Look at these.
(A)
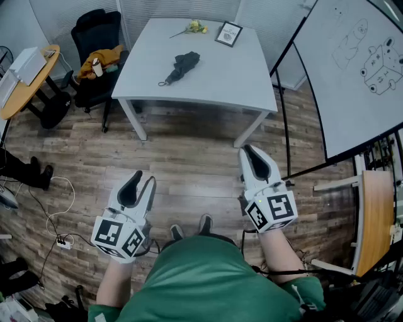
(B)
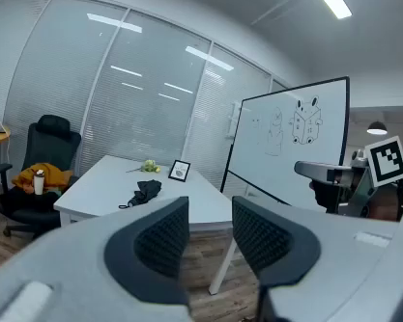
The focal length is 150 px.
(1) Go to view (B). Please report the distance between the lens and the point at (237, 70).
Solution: 5.5 feet
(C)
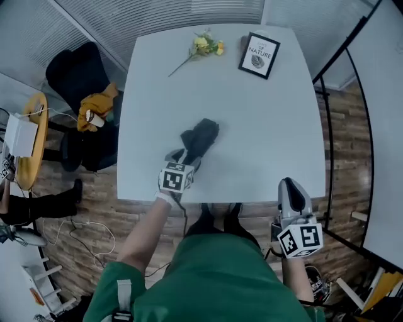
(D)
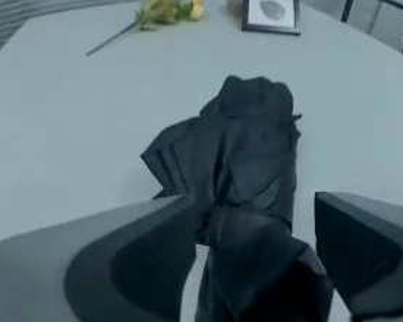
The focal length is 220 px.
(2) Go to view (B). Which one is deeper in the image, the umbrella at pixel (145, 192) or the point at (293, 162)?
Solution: the point at (293, 162)
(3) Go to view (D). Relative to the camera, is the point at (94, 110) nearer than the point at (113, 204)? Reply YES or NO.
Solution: NO
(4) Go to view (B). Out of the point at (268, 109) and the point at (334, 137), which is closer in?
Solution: the point at (334, 137)
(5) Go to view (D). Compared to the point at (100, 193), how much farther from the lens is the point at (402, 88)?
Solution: 0.2 feet
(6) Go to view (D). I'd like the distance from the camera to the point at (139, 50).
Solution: 1.3 feet
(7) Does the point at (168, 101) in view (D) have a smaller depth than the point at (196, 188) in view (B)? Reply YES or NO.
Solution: YES
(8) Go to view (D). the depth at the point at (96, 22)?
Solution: 1.7 feet
